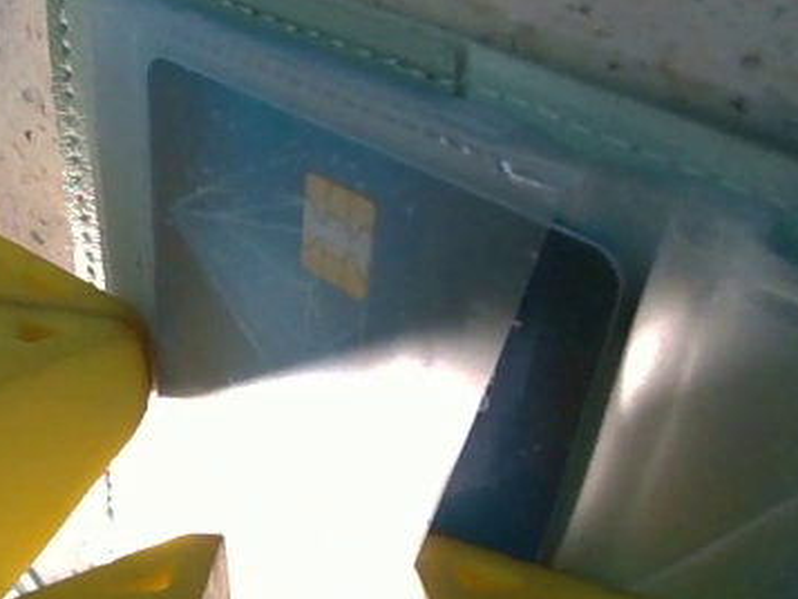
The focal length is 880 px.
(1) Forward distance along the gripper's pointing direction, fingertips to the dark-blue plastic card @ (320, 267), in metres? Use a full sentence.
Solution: Along where the gripper points, the separation between its tips and the dark-blue plastic card @ (320, 267) is 0.010 m.
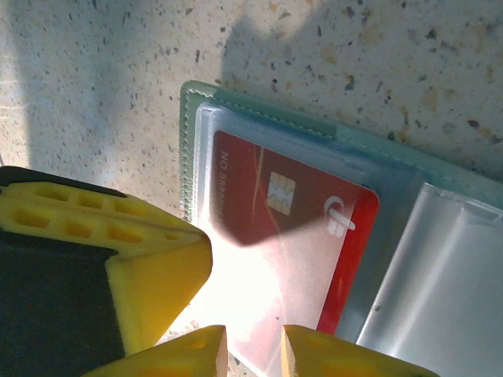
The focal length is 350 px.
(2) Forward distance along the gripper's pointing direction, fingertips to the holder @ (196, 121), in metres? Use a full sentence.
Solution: Along where the gripper points, the separation between its tips and the holder @ (196, 121) is 0.055 m.
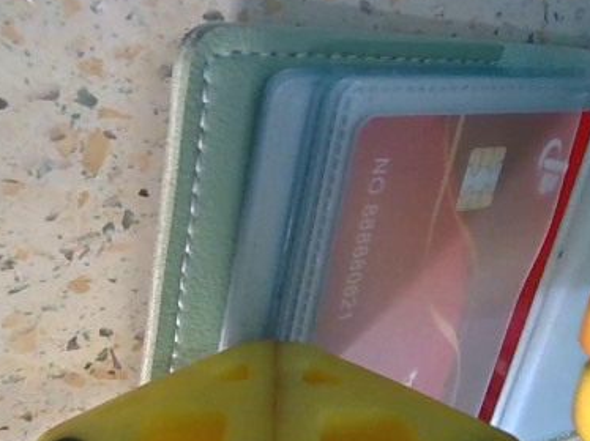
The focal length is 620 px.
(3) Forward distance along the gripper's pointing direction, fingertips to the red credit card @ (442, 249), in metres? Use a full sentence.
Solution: Along where the gripper points, the separation between its tips and the red credit card @ (442, 249) is 0.014 m.
